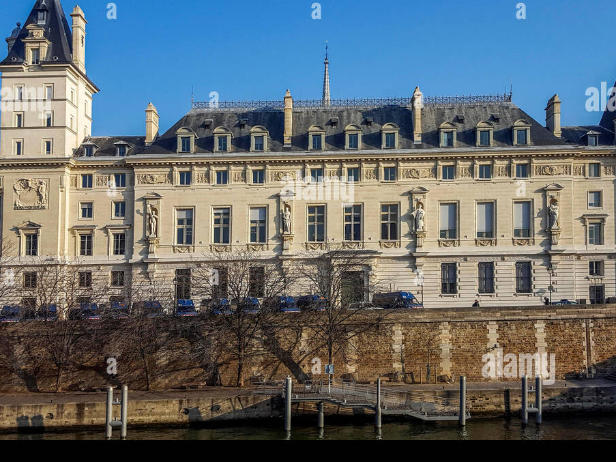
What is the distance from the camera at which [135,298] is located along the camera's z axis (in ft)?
147

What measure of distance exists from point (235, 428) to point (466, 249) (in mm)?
25237

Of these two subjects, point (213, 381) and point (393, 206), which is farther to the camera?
point (393, 206)

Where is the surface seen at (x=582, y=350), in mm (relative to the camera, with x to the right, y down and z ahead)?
(15728, 6827, 39359)

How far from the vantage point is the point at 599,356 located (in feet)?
129

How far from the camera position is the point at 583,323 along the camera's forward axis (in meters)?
39.6

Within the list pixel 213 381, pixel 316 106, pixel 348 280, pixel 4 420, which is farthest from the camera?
pixel 316 106

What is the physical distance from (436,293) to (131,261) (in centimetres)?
2330

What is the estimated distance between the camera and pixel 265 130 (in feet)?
175

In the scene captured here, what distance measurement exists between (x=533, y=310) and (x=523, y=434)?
37.8ft

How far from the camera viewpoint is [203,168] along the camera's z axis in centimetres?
5333

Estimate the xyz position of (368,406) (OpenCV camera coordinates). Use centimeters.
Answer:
(281, 811, 3200)

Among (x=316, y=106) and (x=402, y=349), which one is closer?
(x=402, y=349)

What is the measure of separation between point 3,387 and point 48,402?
6998 mm

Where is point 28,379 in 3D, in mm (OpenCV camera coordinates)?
(-15661, 8309, 39083)

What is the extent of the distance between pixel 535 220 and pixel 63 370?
33696 millimetres

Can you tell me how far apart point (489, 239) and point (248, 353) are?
70.6 ft

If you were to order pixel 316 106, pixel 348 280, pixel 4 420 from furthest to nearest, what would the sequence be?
pixel 316 106
pixel 348 280
pixel 4 420

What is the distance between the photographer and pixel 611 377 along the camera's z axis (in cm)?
3805

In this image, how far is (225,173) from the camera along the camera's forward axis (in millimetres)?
53315

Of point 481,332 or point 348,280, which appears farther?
point 348,280

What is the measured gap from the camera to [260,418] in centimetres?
3344

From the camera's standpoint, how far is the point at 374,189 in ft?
171
